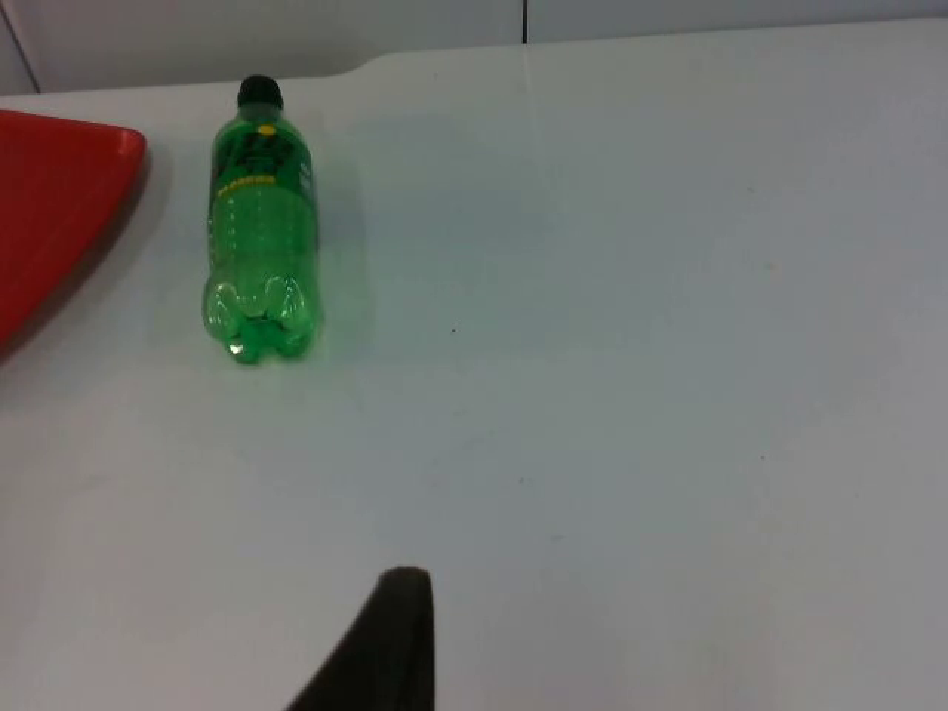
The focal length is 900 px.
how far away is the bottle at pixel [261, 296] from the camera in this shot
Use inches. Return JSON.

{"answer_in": 19.3}

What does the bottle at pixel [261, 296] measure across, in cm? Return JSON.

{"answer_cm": 6.1}

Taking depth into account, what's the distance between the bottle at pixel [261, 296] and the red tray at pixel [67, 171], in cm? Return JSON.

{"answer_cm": 24.4}

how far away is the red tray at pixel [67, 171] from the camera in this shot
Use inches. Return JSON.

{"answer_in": 25.0}

